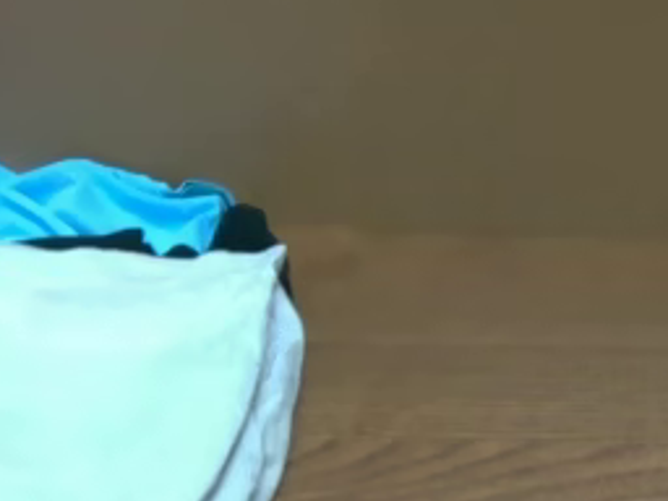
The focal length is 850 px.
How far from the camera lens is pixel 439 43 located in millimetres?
560

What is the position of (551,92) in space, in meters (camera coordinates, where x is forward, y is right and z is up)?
(0.563, 0.146, 0.106)

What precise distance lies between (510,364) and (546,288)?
0.098 metres

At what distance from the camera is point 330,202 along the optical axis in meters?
0.626

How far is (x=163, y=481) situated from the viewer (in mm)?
310

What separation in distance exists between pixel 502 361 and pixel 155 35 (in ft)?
1.007

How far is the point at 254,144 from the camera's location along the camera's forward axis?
61.3 centimetres

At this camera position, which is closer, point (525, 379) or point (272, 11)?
point (525, 379)

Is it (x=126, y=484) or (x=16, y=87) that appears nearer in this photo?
(x=126, y=484)

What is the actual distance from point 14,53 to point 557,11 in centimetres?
34.6

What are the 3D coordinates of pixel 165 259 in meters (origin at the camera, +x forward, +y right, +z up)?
(0.502, -0.090, -0.006)

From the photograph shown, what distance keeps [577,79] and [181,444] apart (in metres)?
0.368

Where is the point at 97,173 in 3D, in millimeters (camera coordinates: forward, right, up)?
(600, -147, 48)

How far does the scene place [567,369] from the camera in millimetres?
447

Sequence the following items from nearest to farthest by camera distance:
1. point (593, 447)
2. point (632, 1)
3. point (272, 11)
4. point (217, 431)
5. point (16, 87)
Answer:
point (217, 431) → point (593, 447) → point (632, 1) → point (272, 11) → point (16, 87)

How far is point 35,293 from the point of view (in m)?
0.464

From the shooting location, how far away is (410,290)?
0.539m

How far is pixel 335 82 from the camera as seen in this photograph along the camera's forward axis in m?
0.583

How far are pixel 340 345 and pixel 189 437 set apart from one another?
0.162 metres

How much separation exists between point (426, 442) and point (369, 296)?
0.499 feet

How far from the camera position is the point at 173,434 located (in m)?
0.330

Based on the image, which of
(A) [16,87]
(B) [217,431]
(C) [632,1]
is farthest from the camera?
(A) [16,87]

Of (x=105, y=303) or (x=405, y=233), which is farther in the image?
(x=405, y=233)
